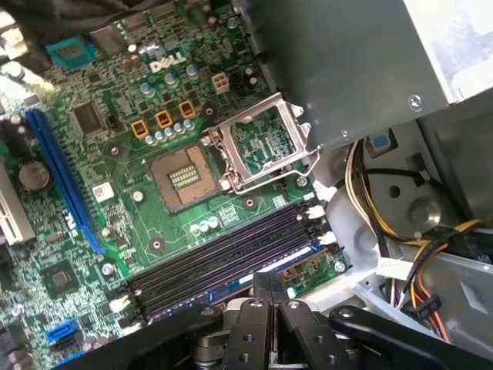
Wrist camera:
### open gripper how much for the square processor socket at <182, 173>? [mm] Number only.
39

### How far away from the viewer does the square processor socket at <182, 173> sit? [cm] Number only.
22.4

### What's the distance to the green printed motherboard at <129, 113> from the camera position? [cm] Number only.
22.2

